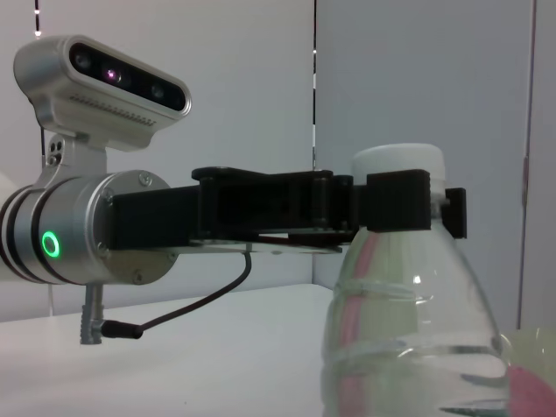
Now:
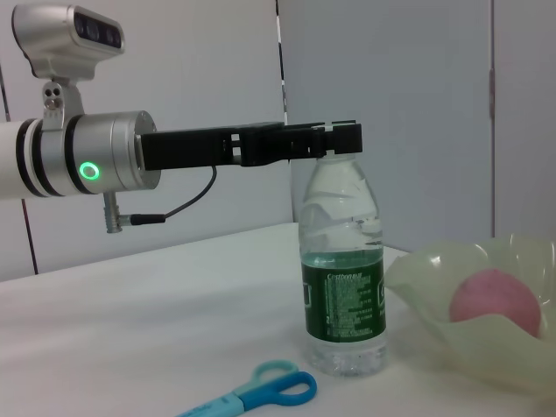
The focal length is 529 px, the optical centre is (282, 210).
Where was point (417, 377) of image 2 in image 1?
out of view
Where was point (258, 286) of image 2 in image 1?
[273, 351]
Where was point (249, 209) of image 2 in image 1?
[269, 266]
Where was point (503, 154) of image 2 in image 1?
[534, 242]
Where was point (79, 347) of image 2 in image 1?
[86, 401]
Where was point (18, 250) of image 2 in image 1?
[38, 288]
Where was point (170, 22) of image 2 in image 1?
[210, 80]
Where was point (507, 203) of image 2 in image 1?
[535, 292]
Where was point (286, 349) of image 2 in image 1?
out of view
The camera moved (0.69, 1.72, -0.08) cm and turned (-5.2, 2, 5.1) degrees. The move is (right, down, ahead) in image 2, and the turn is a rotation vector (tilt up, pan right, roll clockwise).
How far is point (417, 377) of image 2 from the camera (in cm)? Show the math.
Same point in image 1: out of view, so can't triangulate
Depth by eye ≈ 37.2 cm
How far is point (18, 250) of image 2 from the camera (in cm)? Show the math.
Same point in image 1: (38, 288)
Lens distortion: small
With the camera's turn undone = (38, 288) rotated by (5.2, -2, -5.1) degrees = (24, 263)
Disparity in y = 263 - 250 = 13 px
Pixels from centre = 263 - 210 = 53 px
Depth = (focal length × move down - pixels from centre × move ahead) / disparity = (529 × 1.72 - 53 × (-0.08)) / 13 = (909.88 - (-4.24)) / 13 = 914.12 / 13 = 70.3 cm
